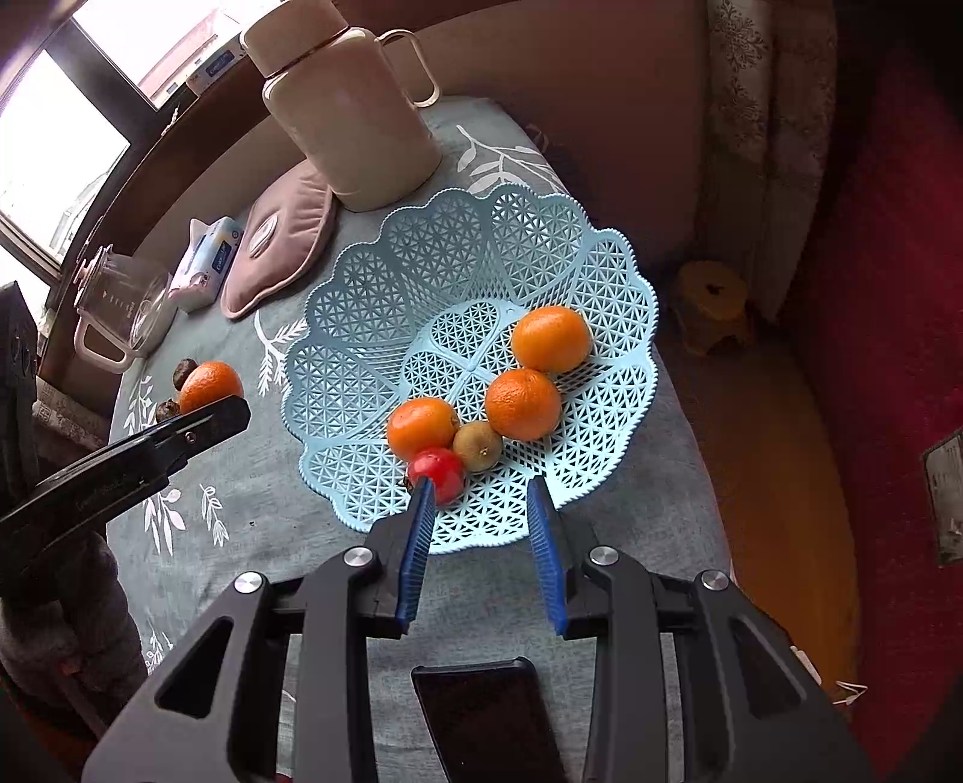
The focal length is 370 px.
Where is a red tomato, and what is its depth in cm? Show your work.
Pixel: (439, 463)
Endpoints: (415, 456), (462, 491)
Span in pixels = √((462 - 415)² + (491 - 456)²) = 59 px
Physical span ≈ 3.0 cm
Distance = focal length × physical span / span in pixels = 370 × 3.0 / 59 = 18.8 cm
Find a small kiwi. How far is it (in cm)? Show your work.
Pixel: (476, 444)
Endpoints: (460, 428), (494, 464)
Span in pixels = √((494 - 460)² + (464 - 428)²) = 50 px
Physical span ≈ 2.6 cm
Distance = focal length × physical span / span in pixels = 370 × 2.6 / 50 = 19.2 cm
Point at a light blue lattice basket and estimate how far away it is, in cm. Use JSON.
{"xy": [419, 308], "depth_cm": 25.8}
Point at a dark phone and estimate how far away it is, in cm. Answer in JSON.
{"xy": [476, 694], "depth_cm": 15.1}
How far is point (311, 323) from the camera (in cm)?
23.0
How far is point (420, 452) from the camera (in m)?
0.192
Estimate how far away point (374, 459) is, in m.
0.214
